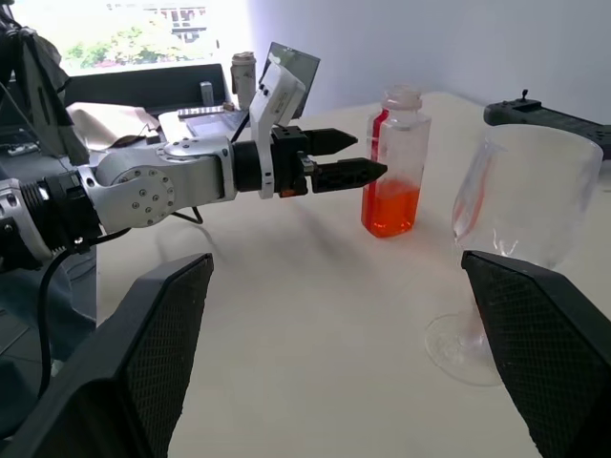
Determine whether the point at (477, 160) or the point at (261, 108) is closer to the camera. The point at (477, 160)
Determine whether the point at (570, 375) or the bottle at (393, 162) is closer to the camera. The point at (570, 375)
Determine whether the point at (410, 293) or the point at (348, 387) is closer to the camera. The point at (348, 387)
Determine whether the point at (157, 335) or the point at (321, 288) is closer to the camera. The point at (157, 335)
